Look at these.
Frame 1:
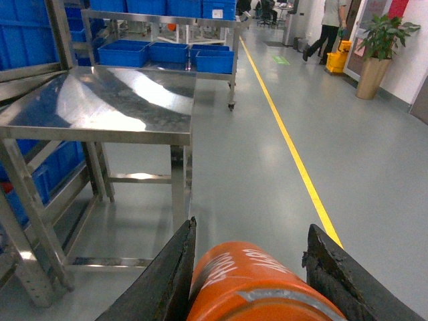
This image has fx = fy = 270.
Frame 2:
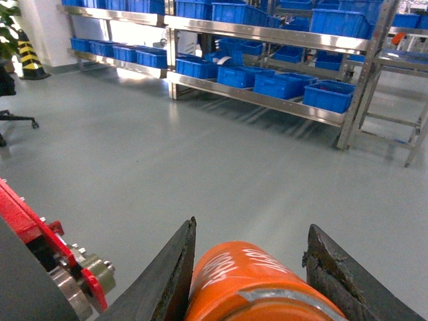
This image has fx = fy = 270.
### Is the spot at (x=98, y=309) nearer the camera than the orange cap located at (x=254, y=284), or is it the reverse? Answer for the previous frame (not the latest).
The orange cap located at (x=254, y=284) is closest.

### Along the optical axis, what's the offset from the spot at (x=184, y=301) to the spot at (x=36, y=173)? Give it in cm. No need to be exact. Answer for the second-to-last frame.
The gap is 100 cm.

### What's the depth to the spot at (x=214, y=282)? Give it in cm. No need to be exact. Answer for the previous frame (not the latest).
Maybe 8 cm.

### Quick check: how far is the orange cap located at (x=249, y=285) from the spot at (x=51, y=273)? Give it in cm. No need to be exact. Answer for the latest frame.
Just about 42 cm.

